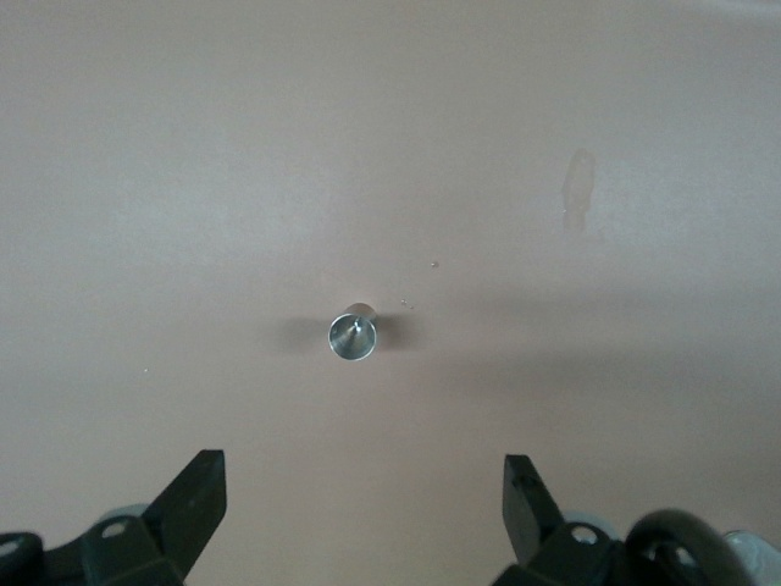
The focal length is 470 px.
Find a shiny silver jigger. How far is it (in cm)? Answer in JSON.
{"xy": [354, 330], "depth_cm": 51.6}
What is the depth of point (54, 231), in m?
0.582
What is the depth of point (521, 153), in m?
0.576
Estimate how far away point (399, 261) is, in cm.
58.9
